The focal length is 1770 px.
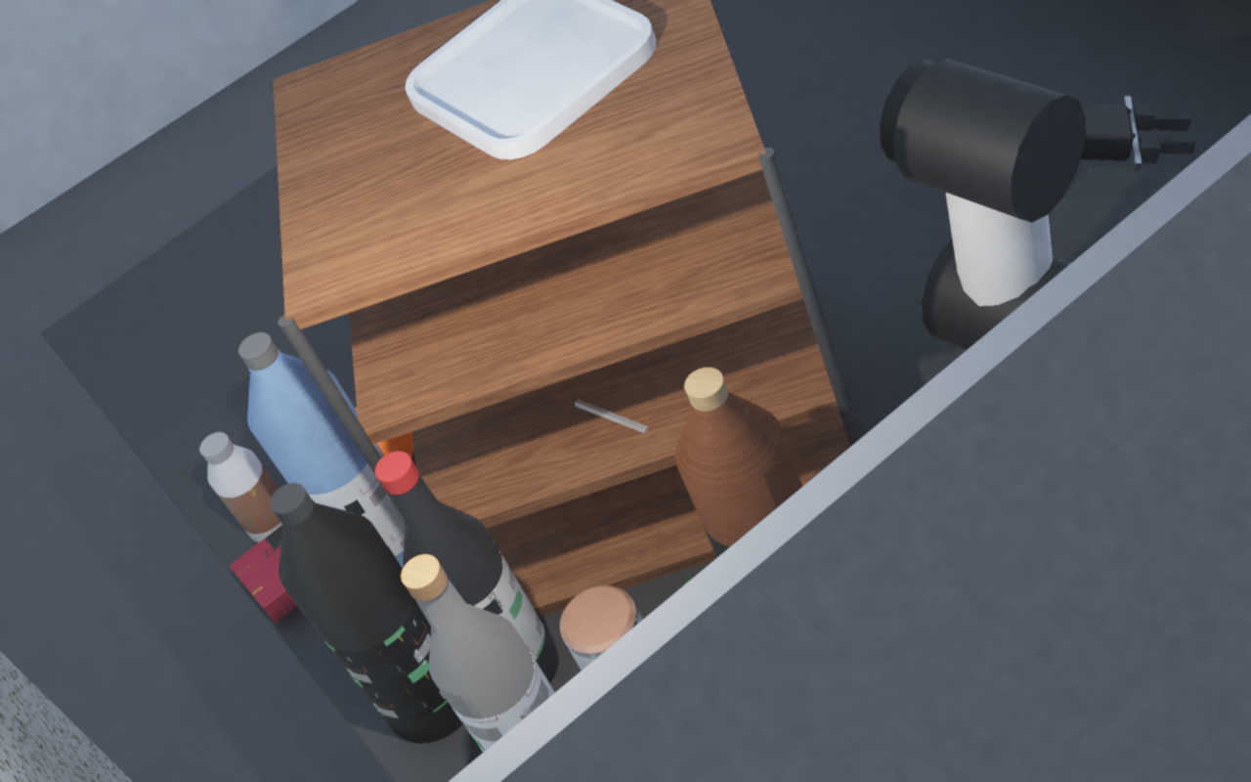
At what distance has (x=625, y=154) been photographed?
134.0 cm

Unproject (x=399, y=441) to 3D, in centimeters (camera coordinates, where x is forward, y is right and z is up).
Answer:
(176.8, -22.6, -5.0)

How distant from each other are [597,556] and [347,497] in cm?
23.7

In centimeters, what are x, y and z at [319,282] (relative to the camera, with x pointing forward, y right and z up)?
(134.8, -23.3, 8.3)

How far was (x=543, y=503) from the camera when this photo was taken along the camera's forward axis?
1.528 m

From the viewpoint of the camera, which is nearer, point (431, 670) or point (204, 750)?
point (431, 670)

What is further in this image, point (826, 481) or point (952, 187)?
point (952, 187)

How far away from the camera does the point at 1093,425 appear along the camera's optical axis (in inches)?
40.79

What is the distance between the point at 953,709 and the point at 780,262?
44.4 cm

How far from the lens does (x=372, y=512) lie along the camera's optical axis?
5.379 ft

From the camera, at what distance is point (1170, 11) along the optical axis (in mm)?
1923

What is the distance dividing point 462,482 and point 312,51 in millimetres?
2444

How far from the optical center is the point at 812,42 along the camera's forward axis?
2.067 meters

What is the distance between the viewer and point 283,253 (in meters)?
1.383

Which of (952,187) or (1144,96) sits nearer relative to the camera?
(952,187)

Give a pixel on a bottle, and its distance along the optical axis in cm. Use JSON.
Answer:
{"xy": [362, 611], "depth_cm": 143.9}

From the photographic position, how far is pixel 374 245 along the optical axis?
4.451 feet

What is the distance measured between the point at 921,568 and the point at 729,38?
123.4cm
